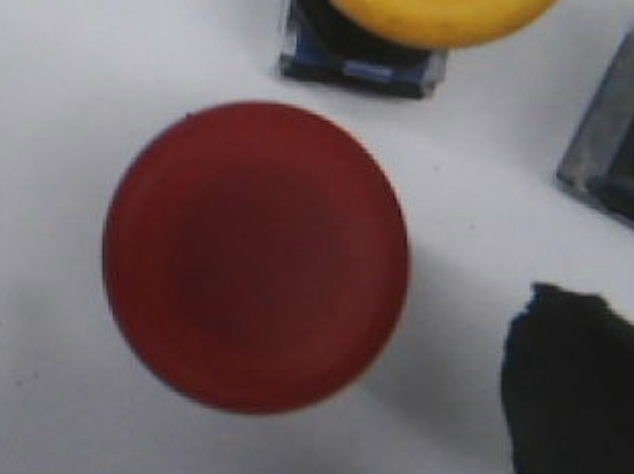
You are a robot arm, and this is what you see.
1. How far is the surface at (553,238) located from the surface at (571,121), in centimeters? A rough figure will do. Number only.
2
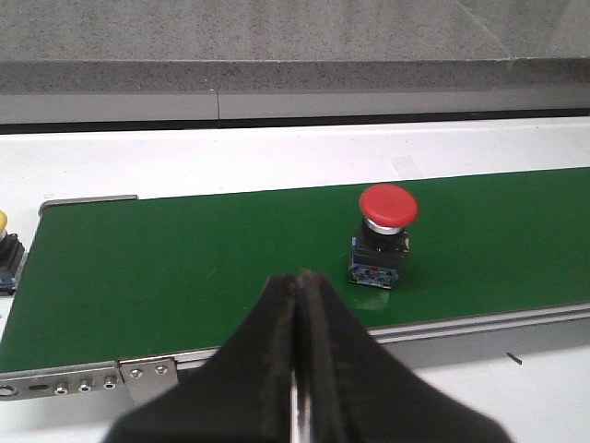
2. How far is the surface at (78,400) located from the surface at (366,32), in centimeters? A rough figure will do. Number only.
52
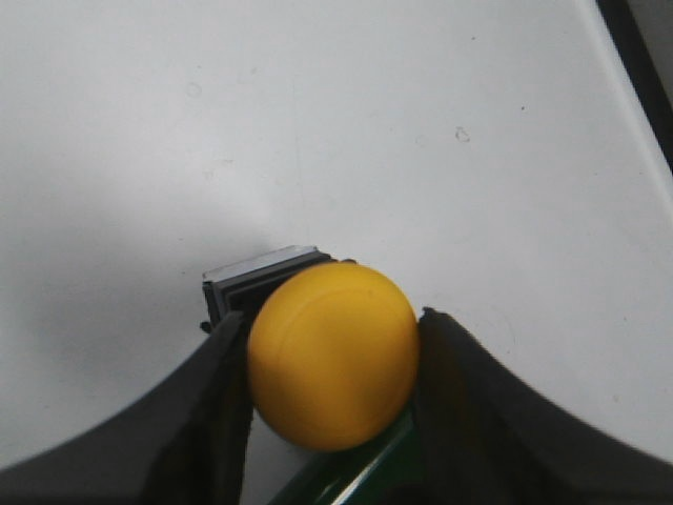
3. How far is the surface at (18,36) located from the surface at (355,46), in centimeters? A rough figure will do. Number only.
13
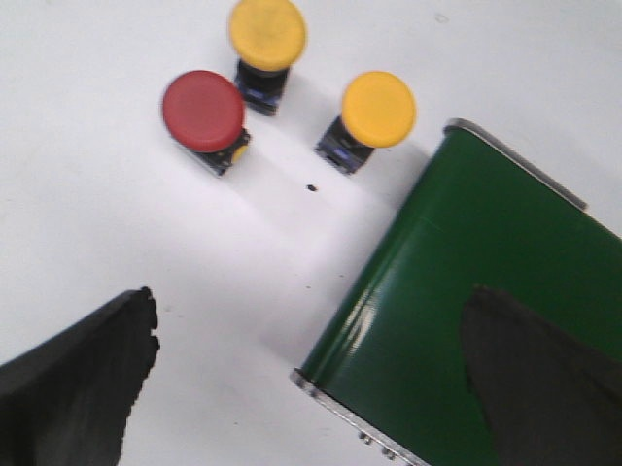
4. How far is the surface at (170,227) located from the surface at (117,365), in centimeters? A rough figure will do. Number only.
20
